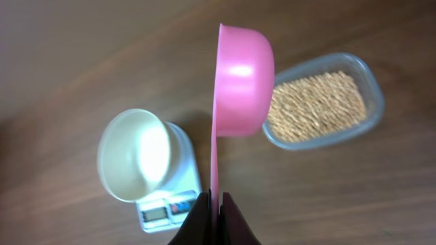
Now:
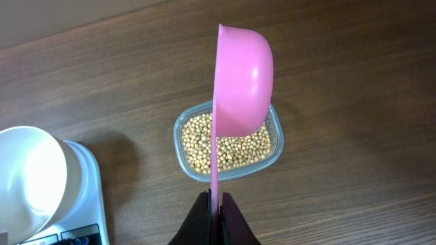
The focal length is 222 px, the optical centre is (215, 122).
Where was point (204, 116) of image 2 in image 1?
[284, 84]
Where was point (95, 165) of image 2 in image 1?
[189, 142]
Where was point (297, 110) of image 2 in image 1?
[397, 68]
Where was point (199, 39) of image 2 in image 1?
[273, 12]
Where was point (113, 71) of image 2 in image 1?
[195, 57]
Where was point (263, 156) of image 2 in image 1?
[357, 122]
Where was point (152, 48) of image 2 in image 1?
hidden
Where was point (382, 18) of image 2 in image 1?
out of view
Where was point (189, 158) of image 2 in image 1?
[274, 127]
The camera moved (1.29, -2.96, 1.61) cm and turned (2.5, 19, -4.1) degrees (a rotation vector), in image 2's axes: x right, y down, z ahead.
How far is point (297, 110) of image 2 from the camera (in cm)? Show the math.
In image 1: (397, 68)
Lens distortion: small
Corrected for the turn = (397, 68) rotated by (-2.5, -19, 4.1) degrees = (299, 95)
Disparity in y = 95 − 110 = -15 px
Pixels from centre = 95 − 122 = -27 px
Depth = (focal length × move down − pixels from centre × move ahead) / disparity = (222 × (-2.96) − (-27) × 1.61) / (-15) = (-657.12 − (-43.47)) / (-15) = -613.65 / (-15) = 40.9 cm
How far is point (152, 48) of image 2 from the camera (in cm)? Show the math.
In image 1: hidden, so can't triangulate
Depth ≈ 46.6 cm
